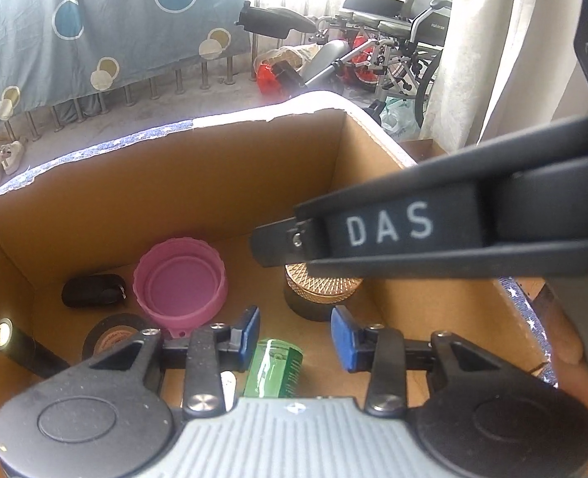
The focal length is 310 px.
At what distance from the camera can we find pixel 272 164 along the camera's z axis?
234mm

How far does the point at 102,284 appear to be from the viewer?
0.723 feet

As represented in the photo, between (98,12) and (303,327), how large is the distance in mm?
1624

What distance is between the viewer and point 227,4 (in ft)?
4.02

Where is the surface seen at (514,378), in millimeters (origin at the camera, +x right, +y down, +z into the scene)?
(58, 37, 60)

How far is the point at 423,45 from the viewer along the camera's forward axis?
1.04 meters

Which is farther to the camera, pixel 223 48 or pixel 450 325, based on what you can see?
pixel 223 48

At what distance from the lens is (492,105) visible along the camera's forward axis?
0.73 meters

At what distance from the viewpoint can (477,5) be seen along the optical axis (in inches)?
24.17

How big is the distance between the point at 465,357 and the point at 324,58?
1188mm

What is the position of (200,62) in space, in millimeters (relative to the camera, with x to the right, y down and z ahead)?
(-509, -960, 1431)

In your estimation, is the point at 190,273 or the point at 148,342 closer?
the point at 148,342

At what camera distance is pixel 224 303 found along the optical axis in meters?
0.24

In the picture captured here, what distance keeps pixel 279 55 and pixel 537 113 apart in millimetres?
1273

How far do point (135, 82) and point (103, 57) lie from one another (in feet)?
0.80

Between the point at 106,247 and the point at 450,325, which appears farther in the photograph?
the point at 106,247

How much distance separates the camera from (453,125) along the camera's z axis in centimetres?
100.6

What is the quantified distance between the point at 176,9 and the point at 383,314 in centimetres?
162.6

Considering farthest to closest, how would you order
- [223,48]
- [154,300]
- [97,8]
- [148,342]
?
[223,48] → [97,8] → [154,300] → [148,342]

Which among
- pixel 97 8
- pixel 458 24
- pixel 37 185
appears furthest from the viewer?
pixel 97 8

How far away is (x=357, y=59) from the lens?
1.02 meters

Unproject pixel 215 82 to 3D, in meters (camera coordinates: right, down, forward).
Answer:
(-0.463, -0.920, 1.623)

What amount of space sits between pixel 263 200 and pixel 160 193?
86mm
